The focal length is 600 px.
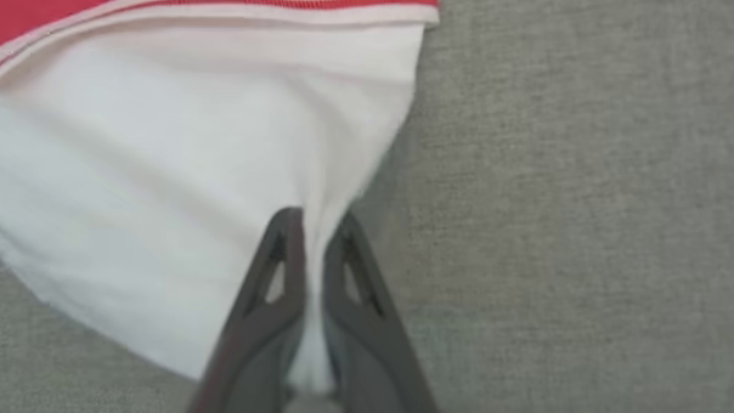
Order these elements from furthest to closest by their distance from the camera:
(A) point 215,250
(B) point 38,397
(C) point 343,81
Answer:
1. (B) point 38,397
2. (C) point 343,81
3. (A) point 215,250

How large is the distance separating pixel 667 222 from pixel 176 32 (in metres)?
0.14

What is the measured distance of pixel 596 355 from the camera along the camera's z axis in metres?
0.16

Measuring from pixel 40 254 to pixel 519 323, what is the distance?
0.399 feet

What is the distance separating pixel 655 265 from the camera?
0.16 meters

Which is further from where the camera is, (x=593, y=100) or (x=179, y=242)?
(x=593, y=100)

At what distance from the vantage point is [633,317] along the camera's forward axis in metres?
0.16

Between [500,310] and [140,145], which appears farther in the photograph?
[500,310]

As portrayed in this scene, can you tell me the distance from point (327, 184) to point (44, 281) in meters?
0.07

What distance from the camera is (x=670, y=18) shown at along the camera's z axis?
6.32 inches

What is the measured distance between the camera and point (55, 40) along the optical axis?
0.475 feet

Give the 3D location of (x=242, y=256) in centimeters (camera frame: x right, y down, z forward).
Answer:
(-2.6, 1.0, 12.3)

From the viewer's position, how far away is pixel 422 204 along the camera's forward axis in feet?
0.54

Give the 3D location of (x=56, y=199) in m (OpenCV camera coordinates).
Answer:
(-0.072, -0.002, 0.133)

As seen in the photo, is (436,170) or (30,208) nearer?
(30,208)

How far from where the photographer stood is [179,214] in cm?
12.6

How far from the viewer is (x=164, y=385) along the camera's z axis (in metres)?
0.17

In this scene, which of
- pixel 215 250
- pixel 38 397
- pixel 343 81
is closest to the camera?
pixel 215 250

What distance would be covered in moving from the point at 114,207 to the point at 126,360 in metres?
0.06

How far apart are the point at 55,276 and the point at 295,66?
78 millimetres

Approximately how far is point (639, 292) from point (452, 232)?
49 mm

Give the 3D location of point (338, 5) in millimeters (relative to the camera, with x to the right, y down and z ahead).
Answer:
(-8, -54, 159)

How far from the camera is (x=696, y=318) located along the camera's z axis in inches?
6.14
